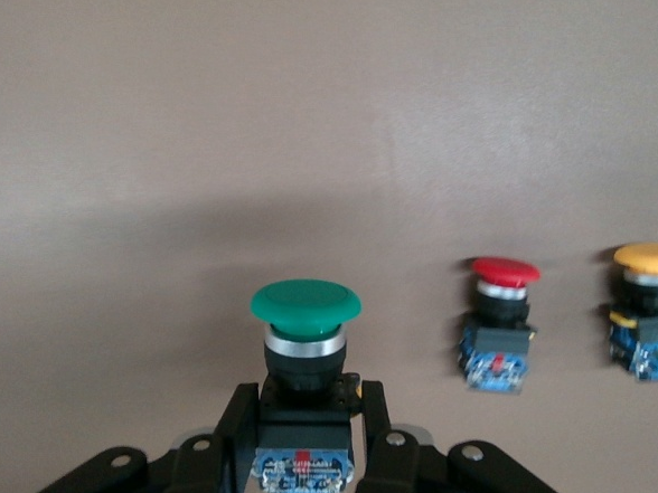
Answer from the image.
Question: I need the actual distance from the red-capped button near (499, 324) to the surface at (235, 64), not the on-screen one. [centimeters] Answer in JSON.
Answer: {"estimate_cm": 22.3}

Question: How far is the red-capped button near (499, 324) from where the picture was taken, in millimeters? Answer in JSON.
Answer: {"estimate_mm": 253}

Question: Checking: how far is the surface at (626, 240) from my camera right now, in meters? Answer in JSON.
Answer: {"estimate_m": 0.265}

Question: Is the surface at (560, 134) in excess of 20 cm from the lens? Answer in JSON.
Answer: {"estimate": true}

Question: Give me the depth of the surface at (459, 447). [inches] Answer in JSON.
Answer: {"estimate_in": 4.4}

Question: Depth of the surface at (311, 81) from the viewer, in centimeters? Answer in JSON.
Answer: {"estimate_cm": 26.2}

